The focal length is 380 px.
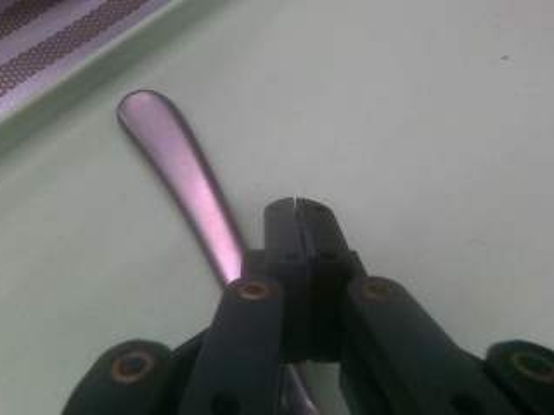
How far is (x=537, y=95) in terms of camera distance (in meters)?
0.140

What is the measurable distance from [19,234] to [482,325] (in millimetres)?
137

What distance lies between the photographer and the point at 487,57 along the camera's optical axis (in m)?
0.144

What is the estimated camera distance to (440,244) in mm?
118

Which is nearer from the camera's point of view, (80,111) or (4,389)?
(4,389)

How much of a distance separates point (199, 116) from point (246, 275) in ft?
0.227

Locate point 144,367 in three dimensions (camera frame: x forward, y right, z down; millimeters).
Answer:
(54, -19, 23)

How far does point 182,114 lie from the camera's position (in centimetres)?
12.2

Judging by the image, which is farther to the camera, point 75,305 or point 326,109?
point 326,109

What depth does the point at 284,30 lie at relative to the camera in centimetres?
13.8

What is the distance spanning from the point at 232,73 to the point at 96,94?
46mm

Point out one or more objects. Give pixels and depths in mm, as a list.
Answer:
- metal utensil handle (187, 173): 114 mm

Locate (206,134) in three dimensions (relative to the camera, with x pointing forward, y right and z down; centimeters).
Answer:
(12.1, -2.3, -2.4)

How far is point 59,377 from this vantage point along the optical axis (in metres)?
0.094

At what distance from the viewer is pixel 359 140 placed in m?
0.126

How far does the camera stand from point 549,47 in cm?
14.9

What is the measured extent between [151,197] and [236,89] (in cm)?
4.7
